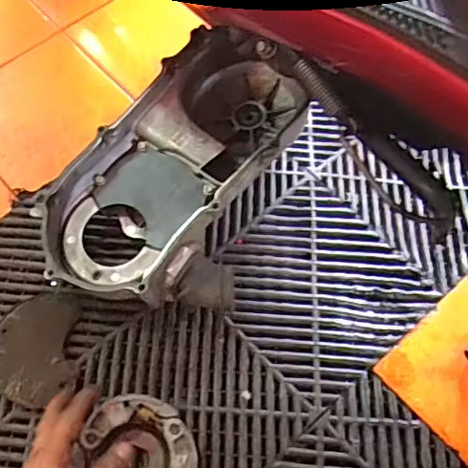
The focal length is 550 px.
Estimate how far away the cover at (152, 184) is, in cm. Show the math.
Edges: (223, 27), (111, 299)
True size ~ 33.5 cm
Size in the image = sqrt((223 - 111)**2 + (299 - 27)**2) = 294 px
Distance from the camera = focal length * true size / size in the image = 550 * 33.5 / 294 = 62.7 cm
